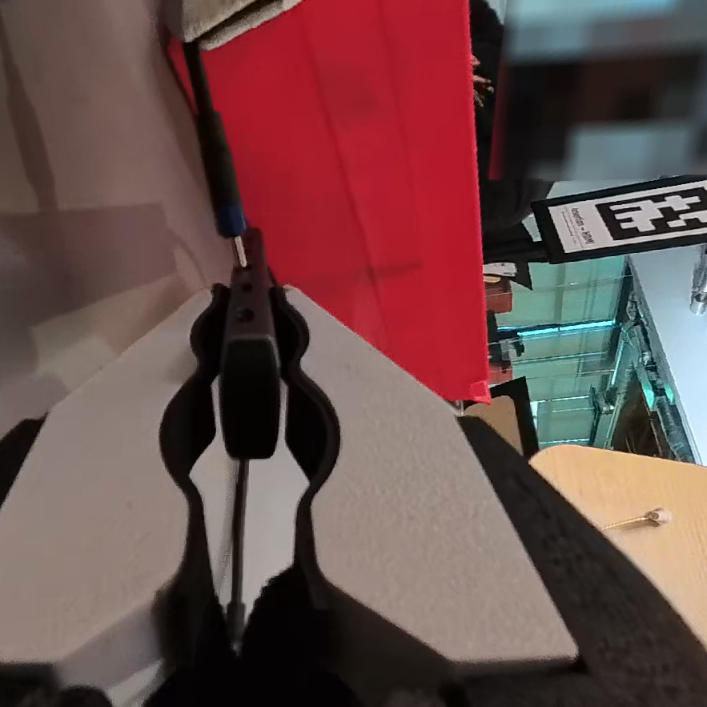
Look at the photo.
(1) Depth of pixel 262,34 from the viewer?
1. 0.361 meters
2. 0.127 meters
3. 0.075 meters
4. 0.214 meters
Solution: 4
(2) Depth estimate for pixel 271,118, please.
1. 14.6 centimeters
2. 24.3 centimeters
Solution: 2
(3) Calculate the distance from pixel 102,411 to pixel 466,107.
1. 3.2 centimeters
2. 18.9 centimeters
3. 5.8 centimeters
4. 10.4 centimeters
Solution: 2
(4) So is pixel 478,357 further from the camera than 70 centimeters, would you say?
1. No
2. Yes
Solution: 1
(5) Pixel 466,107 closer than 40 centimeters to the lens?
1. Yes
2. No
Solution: 1
